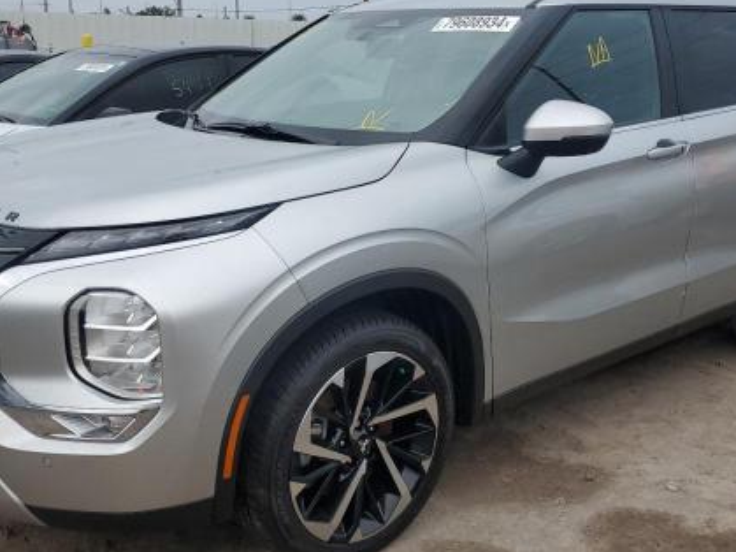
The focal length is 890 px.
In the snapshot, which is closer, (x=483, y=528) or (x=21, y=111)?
(x=483, y=528)

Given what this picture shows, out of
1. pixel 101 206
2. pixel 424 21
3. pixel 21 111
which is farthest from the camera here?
pixel 21 111

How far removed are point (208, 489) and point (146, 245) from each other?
0.67m

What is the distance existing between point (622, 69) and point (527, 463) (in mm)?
1590

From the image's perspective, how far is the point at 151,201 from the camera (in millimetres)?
2368

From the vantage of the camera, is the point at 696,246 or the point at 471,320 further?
the point at 696,246

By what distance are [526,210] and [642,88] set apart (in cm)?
97

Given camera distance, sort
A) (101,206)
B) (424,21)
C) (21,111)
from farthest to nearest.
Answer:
1. (21,111)
2. (424,21)
3. (101,206)

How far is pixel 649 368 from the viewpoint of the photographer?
4473 millimetres

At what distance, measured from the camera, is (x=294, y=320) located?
2.39 metres

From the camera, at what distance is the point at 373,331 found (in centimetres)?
262

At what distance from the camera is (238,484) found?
250 cm

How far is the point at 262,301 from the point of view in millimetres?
2305

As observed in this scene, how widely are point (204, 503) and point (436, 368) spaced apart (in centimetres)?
84

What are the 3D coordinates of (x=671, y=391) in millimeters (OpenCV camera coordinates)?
(1431, 541, 4197)

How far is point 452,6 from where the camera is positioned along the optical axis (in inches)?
139

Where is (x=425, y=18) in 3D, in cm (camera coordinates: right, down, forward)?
(23, -102, 351)

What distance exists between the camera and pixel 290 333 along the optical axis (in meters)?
2.39

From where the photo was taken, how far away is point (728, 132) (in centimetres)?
378

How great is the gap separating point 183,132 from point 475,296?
4.10ft

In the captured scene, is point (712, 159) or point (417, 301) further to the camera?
point (712, 159)

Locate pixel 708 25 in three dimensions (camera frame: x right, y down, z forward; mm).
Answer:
(1524, -1120, 3952)

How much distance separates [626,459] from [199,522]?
6.08 ft
